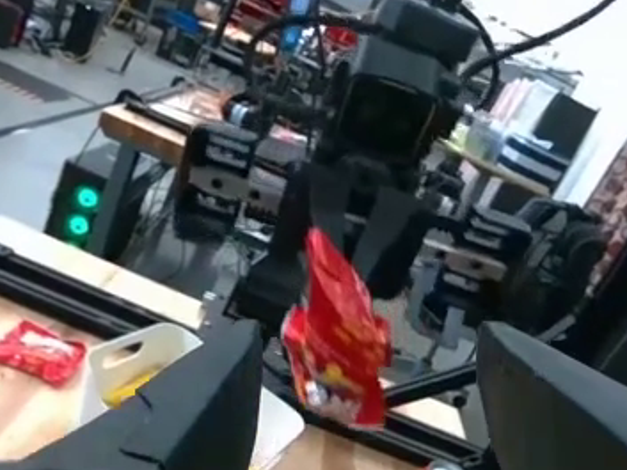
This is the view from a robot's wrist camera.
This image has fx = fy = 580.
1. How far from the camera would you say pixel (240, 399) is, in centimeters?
8.6cm
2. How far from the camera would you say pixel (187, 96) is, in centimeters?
230.7cm
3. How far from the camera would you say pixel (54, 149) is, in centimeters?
367.4cm
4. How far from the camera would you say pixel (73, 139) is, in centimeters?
397.3cm
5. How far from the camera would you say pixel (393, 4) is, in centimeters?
32.0cm
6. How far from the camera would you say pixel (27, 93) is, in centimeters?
445.4cm
